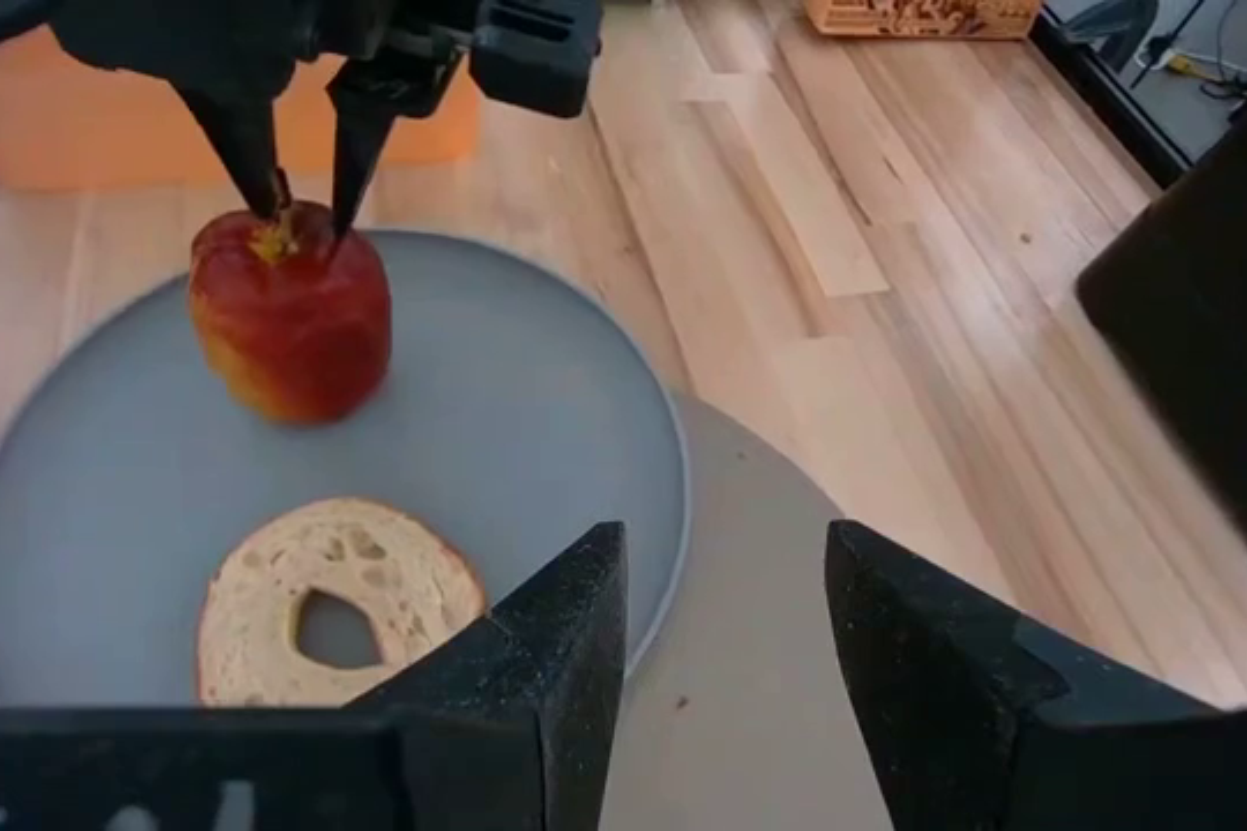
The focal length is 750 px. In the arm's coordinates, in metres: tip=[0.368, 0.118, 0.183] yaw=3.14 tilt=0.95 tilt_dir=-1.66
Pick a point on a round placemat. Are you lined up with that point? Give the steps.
Round placemat: at (786, 555)
Where the gripper would land, going straight down: (622, 768)
Gap right in the image ≈ 0.069 m
Gap up in the image ≈ 0.088 m
Image right, in the arm's axes = (cos(yaw), sin(yaw)) = (cos(3.14), sin(3.14)) = (-1.000, 0.002)
Image up, in the arm's axes = (-sin(yaw), cos(yaw)) = (-0.002, -1.000)
Move = gap right × image right + gap up × image up = 0.069 × (-1.000, 0.002) + 0.088 × (-0.002, -1.000) = (-0.069, -0.088) m
Goal = tip + move = (0.368, 0.118) + (-0.069, -0.088) = (0.299, 0.030) m
Length of the move = √((-0.069)² + (-0.088)²) = 0.112 m
Lined up (within 0.02 m)? 0.112 ≥ 0.02, so no
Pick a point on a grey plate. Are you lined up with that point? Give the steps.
Grey plate: at (529, 439)
Where the gripper would land, going straight down: (622, 768)
Gap right in the image ≈ -0.046 m
Gap up in the image ≈ 0.133 m
Image right, in the arm's axes = (cos(yaw), sin(yaw)) = (cos(3.14), sin(3.14)) = (-1.000, 0.002)
Image up, in the arm's axes = (-sin(yaw), cos(yaw)) = (-0.002, -1.000)
Move = gap right × image right + gap up × image up = -0.046 × (-1.000, 0.002) + 0.133 × (-0.002, -1.000) = (0.046, -0.133) m
Goal = tip + move = (0.368, 0.118) + (0.046, -0.133) = (0.414, -0.015) m
Length of the move = √(0.046² + (-0.133)²) = 0.141 m
Lined up (within 0.02 m)? 0.141 ≥ 0.02, so no
